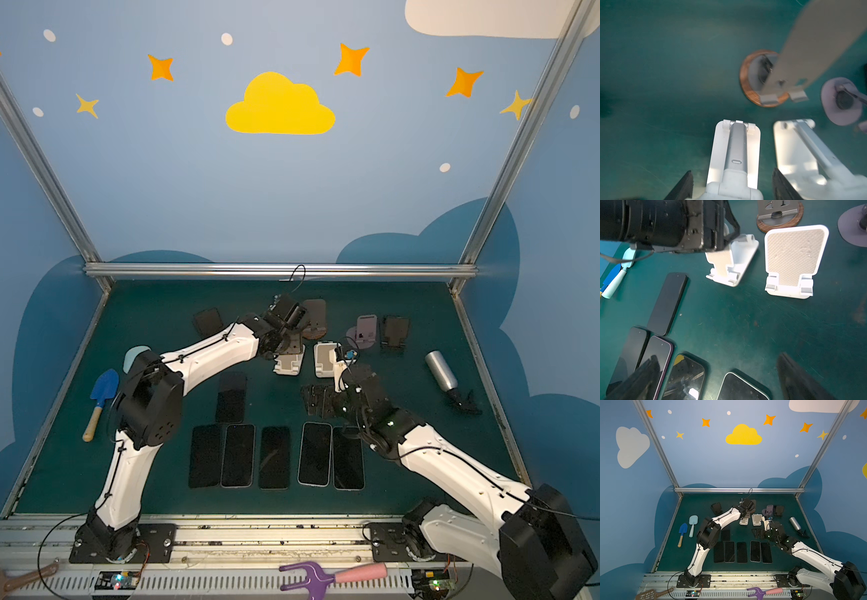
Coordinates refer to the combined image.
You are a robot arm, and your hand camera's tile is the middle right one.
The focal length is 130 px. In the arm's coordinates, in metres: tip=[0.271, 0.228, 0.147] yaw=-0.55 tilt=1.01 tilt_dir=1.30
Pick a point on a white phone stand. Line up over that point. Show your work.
White phone stand: pixel (729, 270)
Spot straight below the gripper: (748, 360)
Gap right in the picture ≈ -0.010 m
Gap up in the picture ≈ 0.145 m
Picture right, in the arm's axes = (cos(yaw), sin(yaw)) = (cos(-0.55), sin(-0.55)) = (0.853, -0.523)
Picture up, in the arm's axes = (-sin(yaw), cos(yaw)) = (0.523, 0.853)
Move = gap right * picture right + gap up * picture up = -0.010 * (0.853, -0.523) + 0.145 * (0.523, 0.853) = (0.067, 0.129) m
Goal = tip + move = (0.271, 0.228) + (0.067, 0.129) = (0.338, 0.357) m
Distance to move = sqrt(0.067^2 + 0.129^2) = 0.145 m
Lined up before moving (within 0.02 m)? 0.145 >= 0.02, so no
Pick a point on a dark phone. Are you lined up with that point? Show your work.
Dark phone: pixel (668, 301)
Spot straight below the gripper: (748, 360)
Gap right in the picture ≈ -0.180 m
Gap up in the picture ≈ 0.124 m
Picture right, in the arm's axes = (cos(yaw), sin(yaw)) = (cos(-0.55), sin(-0.55)) = (0.853, -0.523)
Picture up, in the arm's axes = (-sin(yaw), cos(yaw)) = (0.523, 0.853)
Move = gap right * picture right + gap up * picture up = -0.180 * (0.853, -0.523) + 0.124 * (0.523, 0.853) = (-0.089, 0.200) m
Goal = tip + move = (0.271, 0.228) + (-0.089, 0.200) = (0.182, 0.428) m
Distance to move = sqrt((-0.089)^2 + 0.200^2) = 0.219 m
Lined up (within 0.02 m)? 0.219 >= 0.02, so no
